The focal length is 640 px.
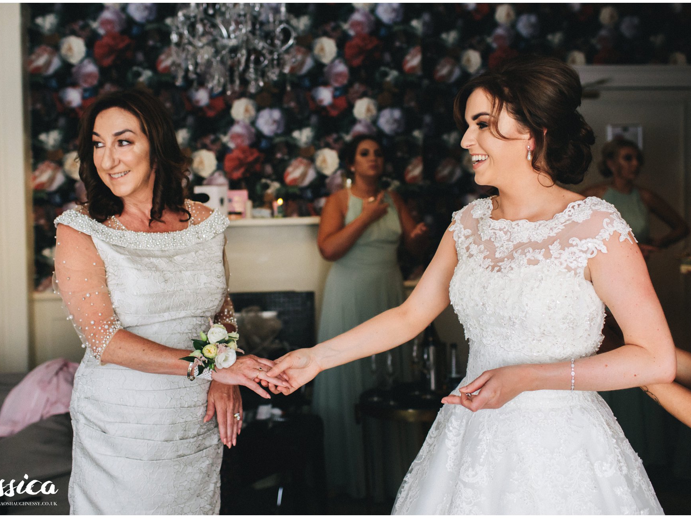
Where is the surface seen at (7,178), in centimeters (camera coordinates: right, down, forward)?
(-229, -54, 427)

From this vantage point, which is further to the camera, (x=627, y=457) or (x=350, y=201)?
(x=350, y=201)

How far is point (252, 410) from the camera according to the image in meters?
3.14

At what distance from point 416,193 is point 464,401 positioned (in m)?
3.33

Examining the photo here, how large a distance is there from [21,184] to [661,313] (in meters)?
4.10

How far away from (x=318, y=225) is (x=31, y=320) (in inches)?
82.9

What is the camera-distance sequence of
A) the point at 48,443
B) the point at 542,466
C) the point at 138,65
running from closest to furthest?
1. the point at 542,466
2. the point at 48,443
3. the point at 138,65

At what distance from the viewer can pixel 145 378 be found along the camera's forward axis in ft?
6.02

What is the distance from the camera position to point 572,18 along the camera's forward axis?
4.75 metres

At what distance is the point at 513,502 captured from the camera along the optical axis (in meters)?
1.49

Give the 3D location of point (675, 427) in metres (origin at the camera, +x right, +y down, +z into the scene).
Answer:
(2.12, 1.08, 4.12)

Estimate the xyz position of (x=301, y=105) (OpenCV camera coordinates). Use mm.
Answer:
(-319, -1121, 4627)

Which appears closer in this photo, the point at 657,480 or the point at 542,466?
the point at 542,466

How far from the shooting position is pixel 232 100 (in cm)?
460

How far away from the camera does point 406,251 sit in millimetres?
4643

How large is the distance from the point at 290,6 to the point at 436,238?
199cm

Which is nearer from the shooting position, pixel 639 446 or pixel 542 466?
pixel 542 466

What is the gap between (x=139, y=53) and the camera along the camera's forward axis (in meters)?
4.55

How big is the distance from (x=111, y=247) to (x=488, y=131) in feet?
3.57

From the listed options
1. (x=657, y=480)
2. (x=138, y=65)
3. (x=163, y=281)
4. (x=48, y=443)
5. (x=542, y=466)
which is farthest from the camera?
(x=138, y=65)

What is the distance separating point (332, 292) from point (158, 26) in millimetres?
2343

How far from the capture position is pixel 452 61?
469cm

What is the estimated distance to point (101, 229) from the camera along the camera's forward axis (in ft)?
5.99
